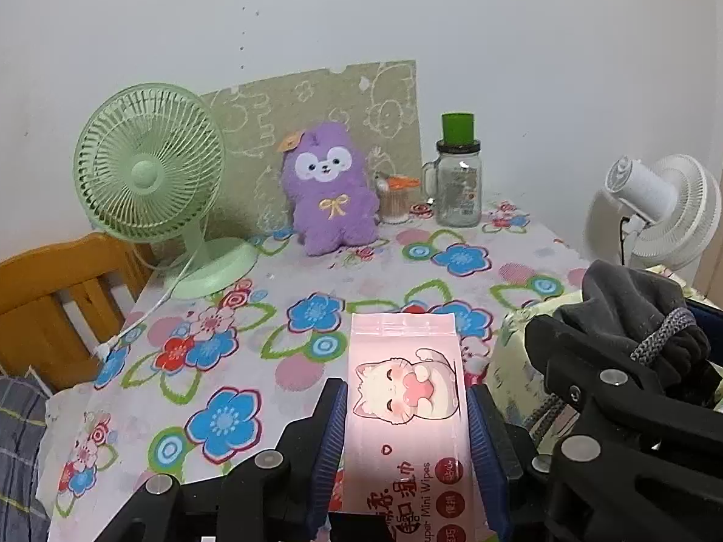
- Report the depth value at the green desk fan.
- 13.7 inches
- Report the depth value at the purple plush toy.
- 21.4 inches
- Report the depth value at the flowered cloth seen at x=202, y=389.
- 13.8 inches
